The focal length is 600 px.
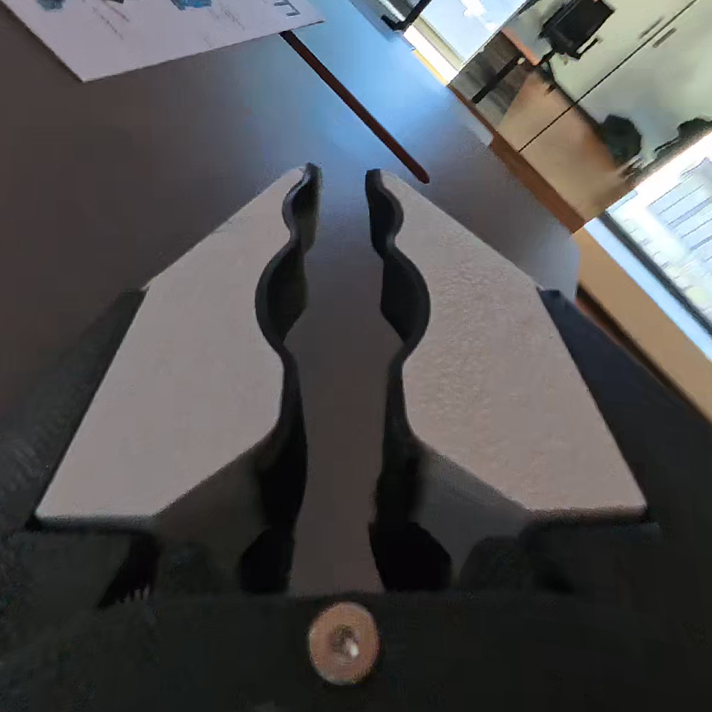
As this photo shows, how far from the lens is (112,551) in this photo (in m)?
0.066

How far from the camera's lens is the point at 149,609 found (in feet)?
0.192

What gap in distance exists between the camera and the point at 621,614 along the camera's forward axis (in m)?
0.059

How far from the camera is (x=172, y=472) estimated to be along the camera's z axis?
0.238 ft

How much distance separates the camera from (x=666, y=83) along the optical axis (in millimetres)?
2434

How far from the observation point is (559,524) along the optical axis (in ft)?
0.226

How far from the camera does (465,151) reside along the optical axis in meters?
0.513

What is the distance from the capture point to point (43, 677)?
0.055 meters
